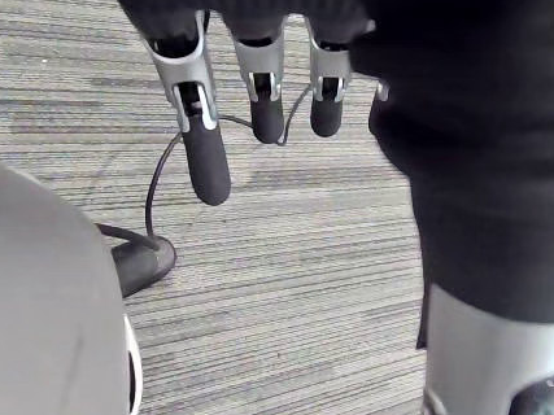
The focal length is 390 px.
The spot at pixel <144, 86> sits 0.594 metres from the camera.
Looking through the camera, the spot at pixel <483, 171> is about 0.058 metres away.
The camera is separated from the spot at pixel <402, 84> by 0.062 metres.
